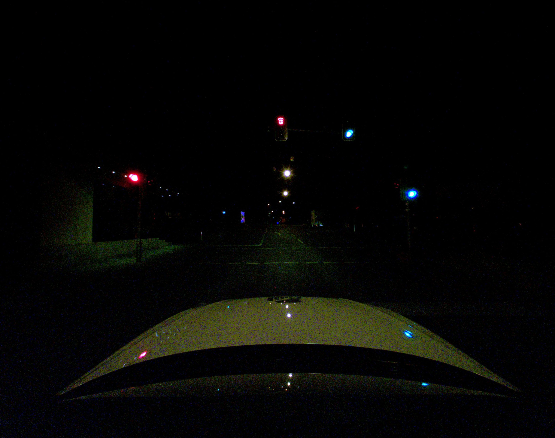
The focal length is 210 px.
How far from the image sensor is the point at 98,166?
6475 mm

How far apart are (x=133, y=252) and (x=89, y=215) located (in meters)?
2.59

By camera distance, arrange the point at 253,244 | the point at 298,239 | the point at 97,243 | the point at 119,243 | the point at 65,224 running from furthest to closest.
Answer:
the point at 298,239, the point at 253,244, the point at 119,243, the point at 97,243, the point at 65,224

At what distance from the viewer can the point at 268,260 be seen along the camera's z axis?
7841mm

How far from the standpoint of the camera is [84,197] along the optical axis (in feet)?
23.1

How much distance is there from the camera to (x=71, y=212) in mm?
6645

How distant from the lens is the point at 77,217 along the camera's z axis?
22.4ft

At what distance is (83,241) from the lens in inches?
275

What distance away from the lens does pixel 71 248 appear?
6623 mm

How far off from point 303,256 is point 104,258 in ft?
25.0

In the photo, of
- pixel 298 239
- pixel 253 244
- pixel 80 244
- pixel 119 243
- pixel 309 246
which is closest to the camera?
pixel 80 244

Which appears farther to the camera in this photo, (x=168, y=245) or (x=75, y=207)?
(x=168, y=245)

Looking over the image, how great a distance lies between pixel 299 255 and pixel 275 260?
1.55 m

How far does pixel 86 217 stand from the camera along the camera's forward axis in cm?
713

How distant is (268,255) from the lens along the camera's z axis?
8819 millimetres

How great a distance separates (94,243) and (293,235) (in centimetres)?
1505

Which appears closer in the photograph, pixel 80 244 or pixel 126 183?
pixel 80 244

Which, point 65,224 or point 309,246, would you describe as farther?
point 309,246

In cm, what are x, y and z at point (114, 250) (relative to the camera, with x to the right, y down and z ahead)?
(-663, 127, 827)

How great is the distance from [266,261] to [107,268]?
502cm

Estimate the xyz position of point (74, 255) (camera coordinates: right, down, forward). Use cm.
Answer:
(-667, 119, 669)

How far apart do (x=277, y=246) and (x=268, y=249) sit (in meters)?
1.39

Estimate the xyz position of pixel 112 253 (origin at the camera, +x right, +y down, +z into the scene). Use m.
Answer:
(-6.62, 1.39, 8.12)
